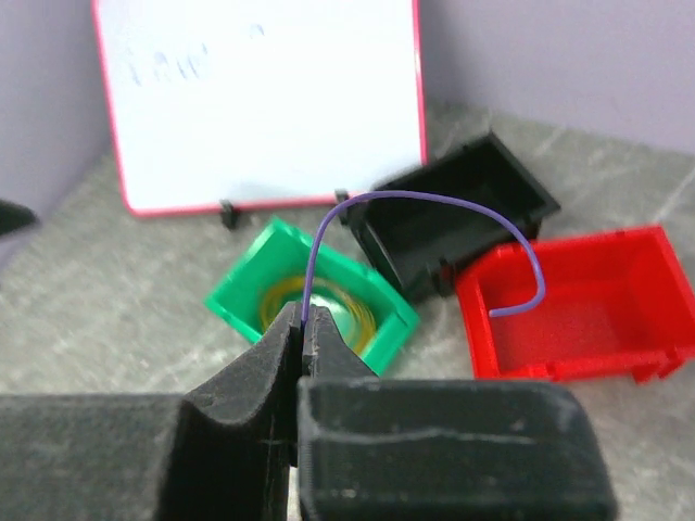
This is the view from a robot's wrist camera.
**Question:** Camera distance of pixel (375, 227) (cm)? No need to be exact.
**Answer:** 55 cm

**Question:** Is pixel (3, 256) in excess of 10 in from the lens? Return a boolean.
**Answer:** true

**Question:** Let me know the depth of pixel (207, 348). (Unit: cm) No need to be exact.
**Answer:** 54 cm

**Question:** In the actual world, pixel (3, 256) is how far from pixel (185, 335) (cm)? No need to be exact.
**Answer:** 35 cm

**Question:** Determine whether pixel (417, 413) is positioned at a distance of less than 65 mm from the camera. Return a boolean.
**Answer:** true

